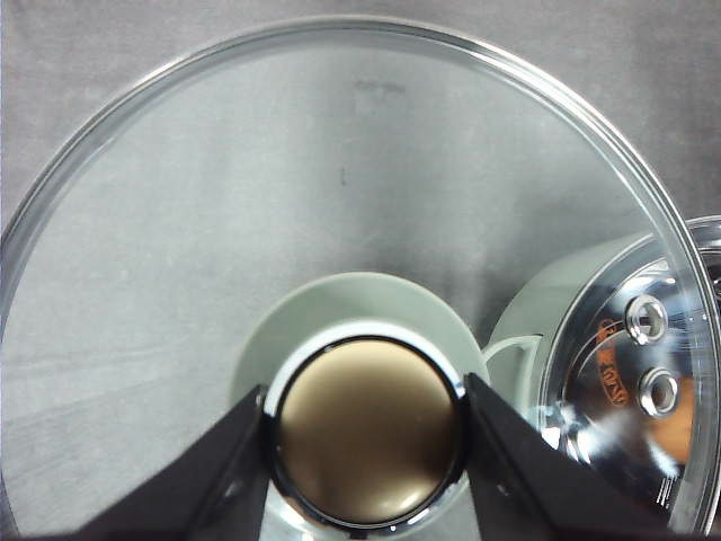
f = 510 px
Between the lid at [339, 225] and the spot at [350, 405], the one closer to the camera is the spot at [350, 405].
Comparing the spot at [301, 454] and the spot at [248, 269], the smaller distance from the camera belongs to the spot at [301, 454].
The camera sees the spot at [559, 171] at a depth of 443 mm.
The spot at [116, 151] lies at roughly 428 mm from the camera.
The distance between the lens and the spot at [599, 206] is 439 mm.
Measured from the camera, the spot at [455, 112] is 449 mm away.
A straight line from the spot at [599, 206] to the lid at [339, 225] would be 223 mm long.
